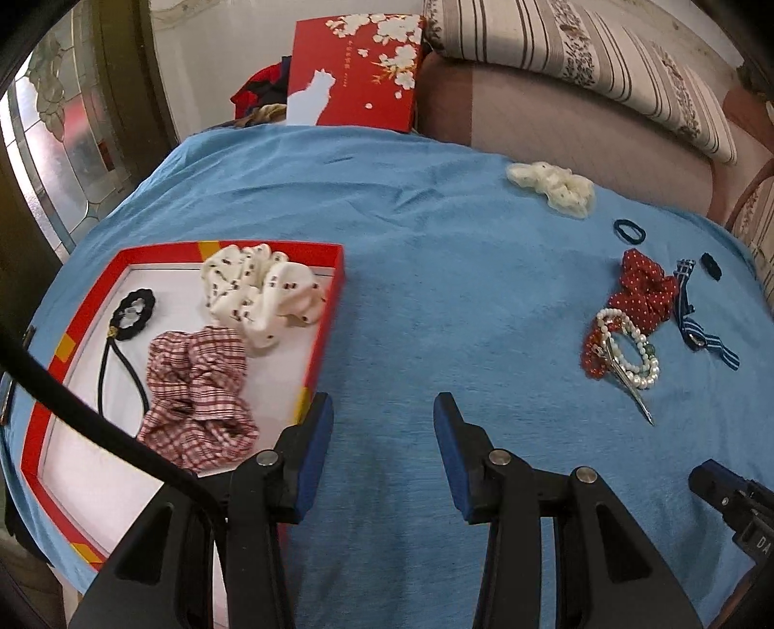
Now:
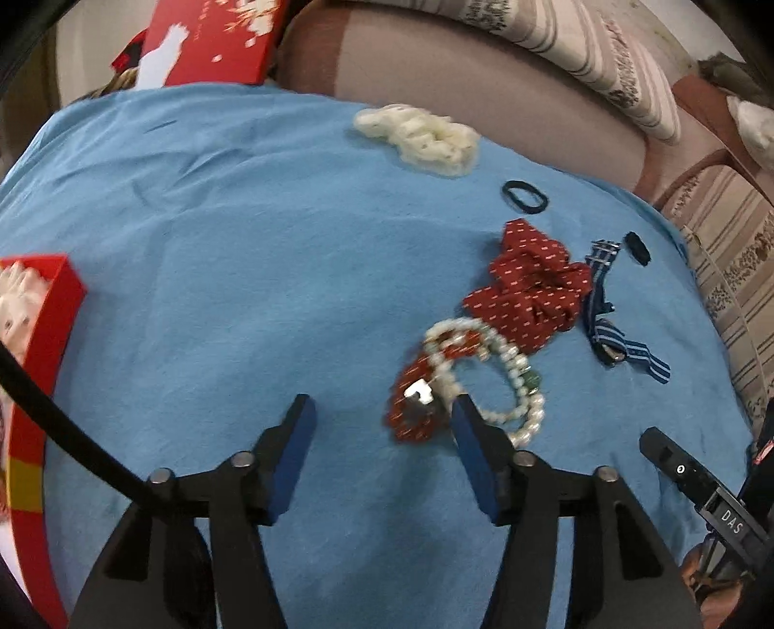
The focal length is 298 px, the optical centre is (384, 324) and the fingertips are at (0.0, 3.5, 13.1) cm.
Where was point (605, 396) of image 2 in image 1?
[693, 371]
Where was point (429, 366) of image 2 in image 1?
[601, 333]
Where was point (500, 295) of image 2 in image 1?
[628, 296]
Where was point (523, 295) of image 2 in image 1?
[641, 296]
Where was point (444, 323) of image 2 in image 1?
[604, 310]
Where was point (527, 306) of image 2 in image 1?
[643, 302]
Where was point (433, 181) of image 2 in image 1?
[571, 222]
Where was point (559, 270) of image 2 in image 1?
[659, 280]
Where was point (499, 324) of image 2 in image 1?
[630, 314]
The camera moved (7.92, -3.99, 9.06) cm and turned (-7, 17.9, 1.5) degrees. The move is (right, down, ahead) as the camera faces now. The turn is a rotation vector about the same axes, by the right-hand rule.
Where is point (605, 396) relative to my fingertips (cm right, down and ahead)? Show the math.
In image 1: (693, 371)
Lens distortion: significant, but it mostly cancels in the depth
Without the rotation = (693, 371) rotated by (7, -17.9, -1.5) degrees = (542, 323)
Disparity in y = 323 - 396 = -73 px
Pixels from centre = 323 - 324 = -1 px
Depth = (focal length × move down - pixels from centre × move ahead) / disparity = (298 × (-3.99) - (-1) × 9.06) / (-73) = (-1189.02 - (-9.06)) / (-73) = -1179.96 / (-73) = 16.2 cm
Right of the camera ≈ 15.5 cm
Down from the camera ≈ 5.1 cm
Offset = (right, down, depth) - fingertips = (15.5, 5.1, 16.2) - (0.0, 3.5, 13.1) = (15.5, 1.6, 3.1) cm
Between the fingers? no
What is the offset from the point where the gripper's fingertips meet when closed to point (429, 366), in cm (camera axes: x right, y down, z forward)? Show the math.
In image 1: (601, 333)
Lens distortion: significant, but it mostly cancels in the depth
Without the rotation = (601, 333) rotated by (7, -17.9, -1.5) degrees = (482, 294)
Disparity in y = 294 - 366 = -72 px
Pixels from centre = 294 - 324 = -30 px
Depth = (focal length × move down - pixels from centre × move ahead) / disparity = (298 × (-3.99) - (-30) × 9.06) / (-72) = (-1189.02 - (-271.8)) / (-72) = -917.22 / (-72) = 12.7 cm
Right of the camera = (x - centre x) × depth / focal length = (429 - 384) × 12.7 / 298 = 1.9 cm
Down from the camera = (y - centre y) × depth / focal length = (366 - 324) × 12.7 / 298 = 1.8 cm
Offset = (right, down, depth) - fingertips = (1.9, 1.8, 12.7) - (0.0, 3.5, 13.1) = (1.9, -1.7, -0.4) cm
Between the fingers? maybe
